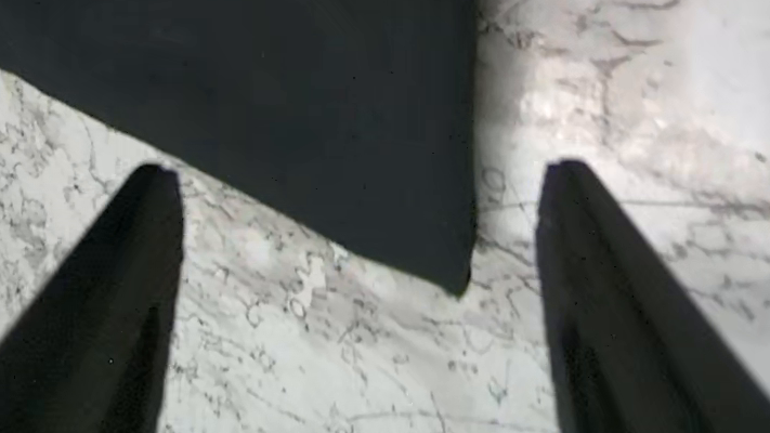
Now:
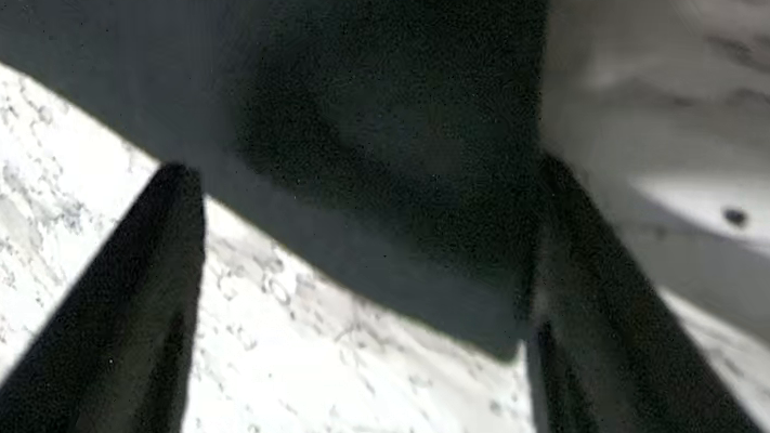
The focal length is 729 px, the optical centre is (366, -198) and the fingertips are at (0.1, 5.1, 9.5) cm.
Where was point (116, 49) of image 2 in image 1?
[213, 105]
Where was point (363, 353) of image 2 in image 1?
[359, 346]
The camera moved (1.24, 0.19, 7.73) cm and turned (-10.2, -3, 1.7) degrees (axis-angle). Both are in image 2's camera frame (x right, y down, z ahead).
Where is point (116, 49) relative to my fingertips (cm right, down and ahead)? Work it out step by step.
In image 1: (213, 105)
Lens distortion: small
With the camera's turn undone = (213, 105) rotated by (10.2, 3, -1.7) degrees = (266, -37)
Disparity in x = 266 - 116 = 150 px
Pixels from centre = 266 - 366 = -100 px
Depth = (focal length · move right - pixels from centre · move ahead) / disparity = (729 · 1.24 - (-100) · 7.73) / 150 = (903.96 - (-773)) / 150 = 1676.96 / 150 = 11.2 cm
Right of the camera ≈ -3.8 cm
Down from the camera ≈ 3.5 cm
Offset = (right, down, depth) - fingertips = (-3.8, 3.5, 11.2) - (0.1, 5.1, 9.5) = (-3.9, -1.6, 1.7) cm
Between the fingers? no
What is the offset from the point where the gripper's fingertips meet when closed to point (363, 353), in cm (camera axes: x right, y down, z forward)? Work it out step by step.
In image 1: (359, 346)
Lens distortion: small
With the camera's turn undone = (359, 346) rotated by (10.2, 3, -1.7) degrees = (409, 166)
Disparity in y = 166 - 353 = -187 px
Pixels from centre = 166 - (-198) = 364 px
Depth = (focal length · move down - pixels from centre · move ahead) / disparity = (729 · 0.19 - 364 · 7.73) / (-187) = (138.51 - 2813.72) / (-187) = -2675.21 / (-187) = 14.3 cm
Right of the camera ≈ -0.1 cm
Down from the camera ≈ 10.1 cm
Offset = (right, down, depth) - fingertips = (-0.1, 10.1, 14.3) - (0.1, 5.1, 9.5) = (-0.2, 5.0, 4.8) cm
Between the fingers? no
